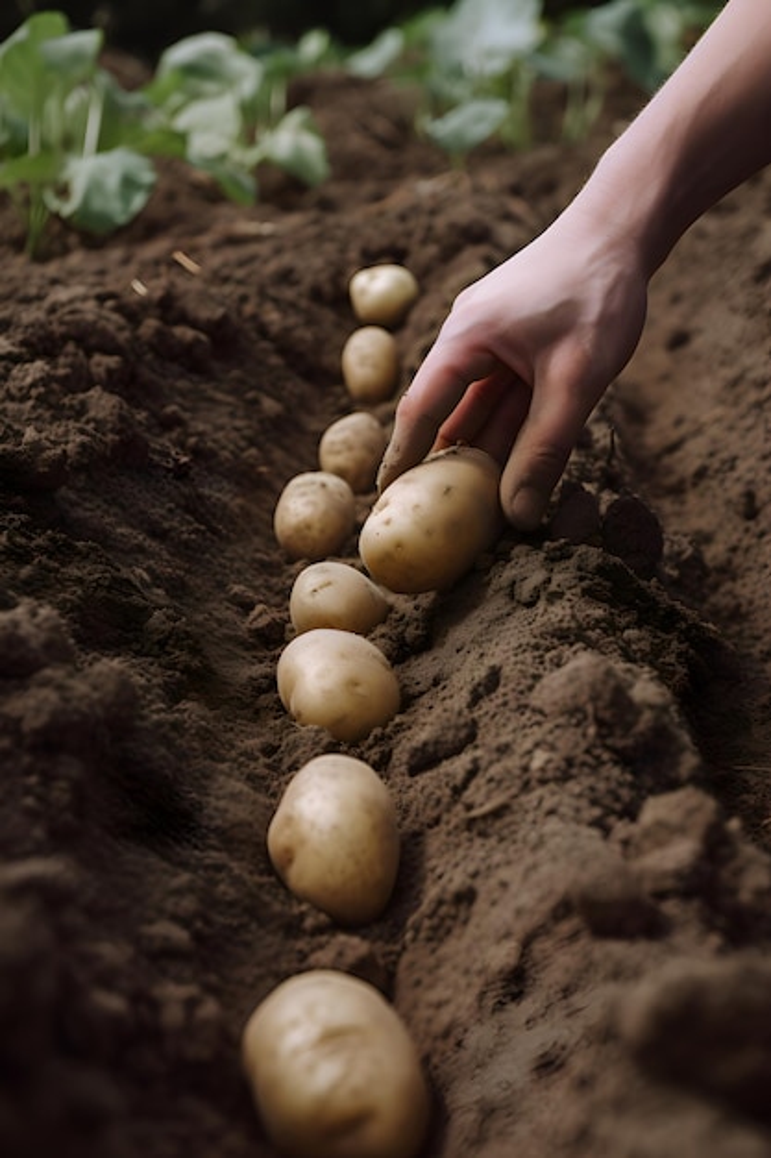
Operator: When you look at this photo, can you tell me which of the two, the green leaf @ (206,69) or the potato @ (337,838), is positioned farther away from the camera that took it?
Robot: green leaf
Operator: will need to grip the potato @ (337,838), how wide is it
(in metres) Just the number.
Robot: 0.065
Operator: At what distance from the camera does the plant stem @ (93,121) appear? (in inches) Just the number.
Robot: 55.7
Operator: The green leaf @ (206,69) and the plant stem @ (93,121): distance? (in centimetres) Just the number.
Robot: 16.1
